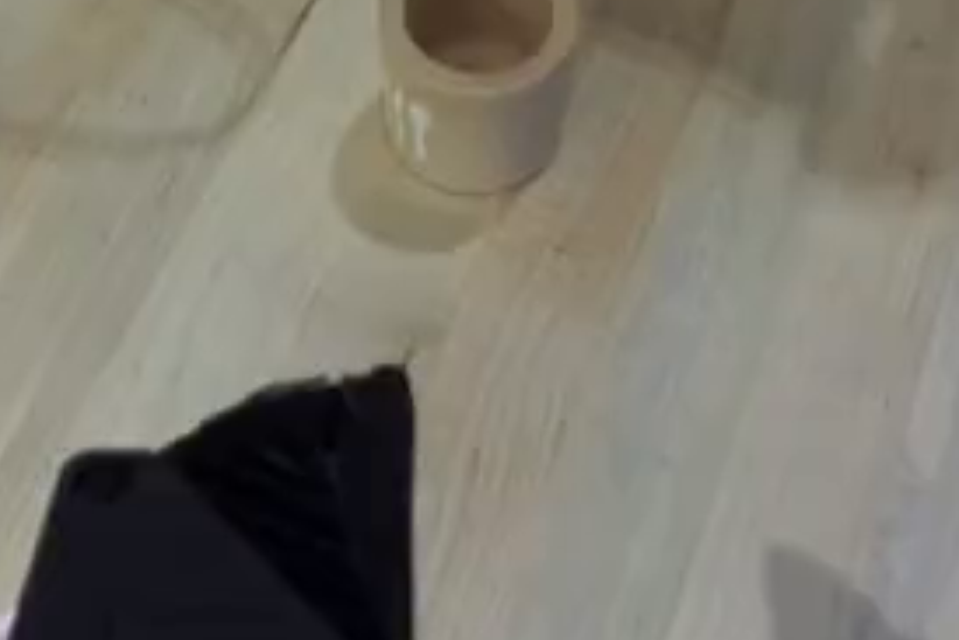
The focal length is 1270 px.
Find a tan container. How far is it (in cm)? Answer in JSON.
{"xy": [477, 8], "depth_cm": 38.9}
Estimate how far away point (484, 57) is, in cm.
39.6
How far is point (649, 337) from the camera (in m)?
0.386
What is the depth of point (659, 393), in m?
0.379
